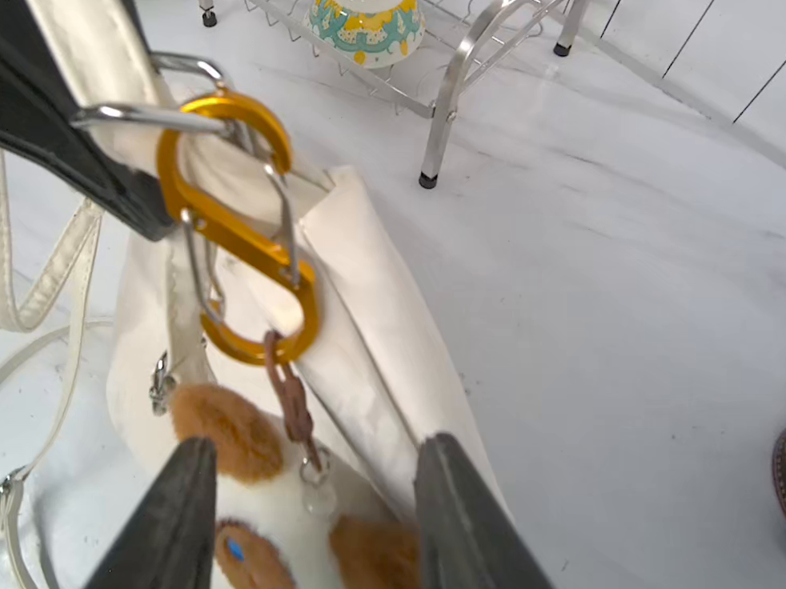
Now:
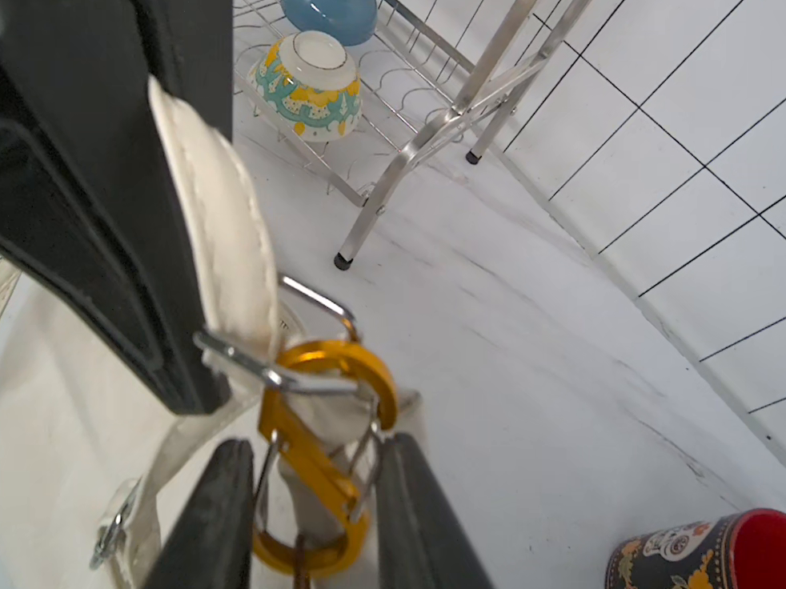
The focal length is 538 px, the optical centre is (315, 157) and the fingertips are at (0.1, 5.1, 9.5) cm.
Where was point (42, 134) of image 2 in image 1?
out of view
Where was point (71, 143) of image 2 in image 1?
out of view
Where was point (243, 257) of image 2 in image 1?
[98, 37]
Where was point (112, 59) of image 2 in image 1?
out of view
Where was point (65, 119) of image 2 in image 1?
out of view
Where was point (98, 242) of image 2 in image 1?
[27, 92]
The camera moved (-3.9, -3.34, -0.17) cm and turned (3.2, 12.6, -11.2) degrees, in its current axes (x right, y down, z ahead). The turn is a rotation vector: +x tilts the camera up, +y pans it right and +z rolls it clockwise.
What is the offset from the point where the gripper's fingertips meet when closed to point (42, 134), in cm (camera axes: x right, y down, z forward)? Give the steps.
Same point in image 1: out of view, so can't triangulate
Estimated depth: about 8.2 cm
Right of the camera = (x - centre x) * depth / focal length = (42 - 315) * 8.2 / 538 = -4.2 cm
Down from the camera = (y - centre y) * depth / focal length = (134 - 157) * 8.2 / 538 = -0.4 cm
Offset = (right, down, depth) - fingertips = (-4.2, -0.4, 8.2) - (0.1, 5.1, 9.5) = (-4.3, -5.5, -1.3) cm
If I closed now, would that point be between the fingertips? no
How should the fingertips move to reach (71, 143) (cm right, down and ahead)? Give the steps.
Same point in image 1: out of view, so can't triangulate
Estimated depth: about 7.9 cm
Right of the camera = (x - centre x) * depth / focal length = (71 - 315) * 7.9 / 538 = -3.6 cm
Down from the camera = (y - centre y) * depth / focal length = (143 - 157) * 7.9 / 538 = -0.2 cm
Offset = (right, down, depth) - fingertips = (-3.6, -0.2, 7.9) - (0.1, 5.1, 9.5) = (-3.7, -5.3, -1.6) cm
If I closed now, would that point be between the fingertips? no
